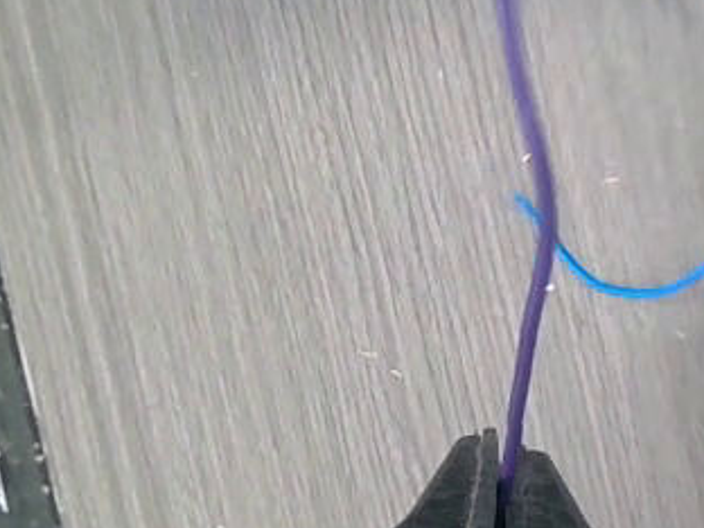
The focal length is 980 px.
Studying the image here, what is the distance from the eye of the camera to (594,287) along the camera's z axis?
0.249m

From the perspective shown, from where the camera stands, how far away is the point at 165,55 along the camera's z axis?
30.2 centimetres

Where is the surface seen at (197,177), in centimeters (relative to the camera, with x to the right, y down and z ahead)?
(-4.3, -2.5, 29.9)

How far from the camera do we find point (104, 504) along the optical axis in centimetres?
31.7

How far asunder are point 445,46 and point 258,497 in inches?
5.53

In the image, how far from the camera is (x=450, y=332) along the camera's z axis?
0.874 ft

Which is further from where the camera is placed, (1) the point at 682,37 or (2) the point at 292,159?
(2) the point at 292,159

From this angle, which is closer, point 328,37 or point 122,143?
point 328,37

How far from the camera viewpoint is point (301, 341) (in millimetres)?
286

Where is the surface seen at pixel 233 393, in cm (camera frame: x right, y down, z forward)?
(-3.4, 3.9, 29.6)

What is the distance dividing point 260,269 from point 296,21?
70 mm

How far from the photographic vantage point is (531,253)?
0.256m

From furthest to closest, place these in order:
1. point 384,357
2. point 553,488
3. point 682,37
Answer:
point 384,357
point 682,37
point 553,488

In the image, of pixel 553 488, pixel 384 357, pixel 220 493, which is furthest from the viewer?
pixel 220 493

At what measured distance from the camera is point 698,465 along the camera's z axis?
23.8 centimetres

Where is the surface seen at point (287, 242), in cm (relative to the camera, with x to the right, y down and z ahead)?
(-1.7, -0.6, 28.7)

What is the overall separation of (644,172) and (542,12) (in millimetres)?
49

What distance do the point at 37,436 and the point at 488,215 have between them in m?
0.166

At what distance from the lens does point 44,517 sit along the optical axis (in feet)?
1.072

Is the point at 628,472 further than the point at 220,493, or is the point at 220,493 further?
the point at 220,493

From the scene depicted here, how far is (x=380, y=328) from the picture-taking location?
0.275m

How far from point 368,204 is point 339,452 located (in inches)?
2.80
